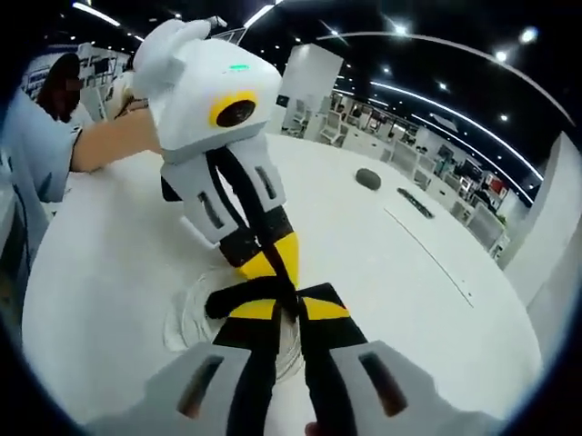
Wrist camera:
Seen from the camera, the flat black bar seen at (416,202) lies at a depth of 0.552 m.
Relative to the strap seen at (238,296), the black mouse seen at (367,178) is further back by 0.354 m.
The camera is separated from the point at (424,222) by 0.432 m.
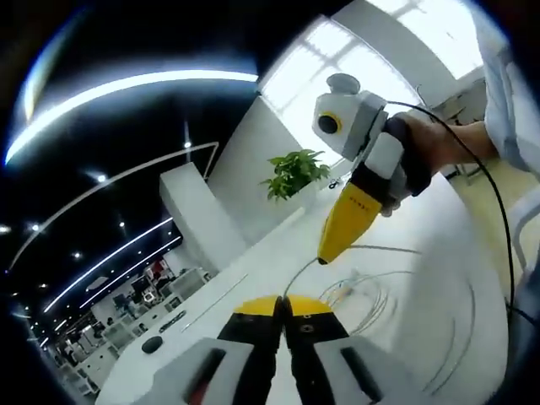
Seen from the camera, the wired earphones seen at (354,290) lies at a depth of 0.160 m.
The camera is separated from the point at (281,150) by 2.719 m.
